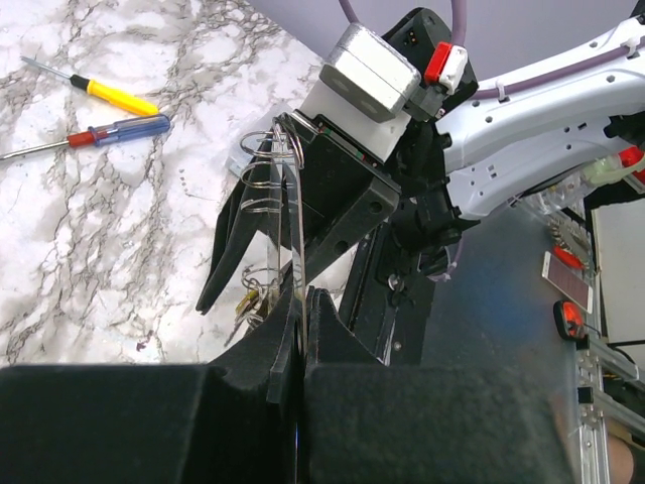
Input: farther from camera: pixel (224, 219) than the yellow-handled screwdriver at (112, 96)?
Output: nope
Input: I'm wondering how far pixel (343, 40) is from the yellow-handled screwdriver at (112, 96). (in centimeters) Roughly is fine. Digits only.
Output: 42
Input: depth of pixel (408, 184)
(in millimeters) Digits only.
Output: 344
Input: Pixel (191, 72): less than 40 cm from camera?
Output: nope
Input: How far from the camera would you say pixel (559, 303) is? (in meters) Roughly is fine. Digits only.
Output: 0.81
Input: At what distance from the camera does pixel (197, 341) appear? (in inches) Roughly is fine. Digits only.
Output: 18
